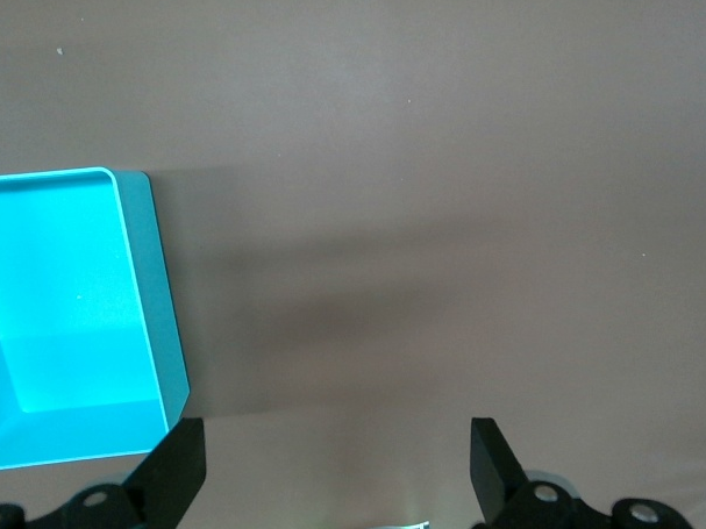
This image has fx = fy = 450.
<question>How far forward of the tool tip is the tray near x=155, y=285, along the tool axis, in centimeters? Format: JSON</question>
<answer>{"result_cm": 36}</answer>
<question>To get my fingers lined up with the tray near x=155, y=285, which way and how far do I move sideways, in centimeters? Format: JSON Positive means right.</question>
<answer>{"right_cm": -24}</answer>
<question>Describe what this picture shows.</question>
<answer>A black two-fingered gripper is open above a plain grey-brown surface, with a bright blue open bin on the left and a small sliver of something pale at the bottom edge.</answer>
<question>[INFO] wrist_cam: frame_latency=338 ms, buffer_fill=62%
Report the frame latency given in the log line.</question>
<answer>The frame latency is 338 ms.</answer>
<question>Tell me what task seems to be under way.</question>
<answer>The gripper is open and holding nothing, so the task isn't clear, though it may be about to pick something up or place it.</answer>
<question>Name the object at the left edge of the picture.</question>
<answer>It is an open, bright blue rectangular bin or tray.</answer>
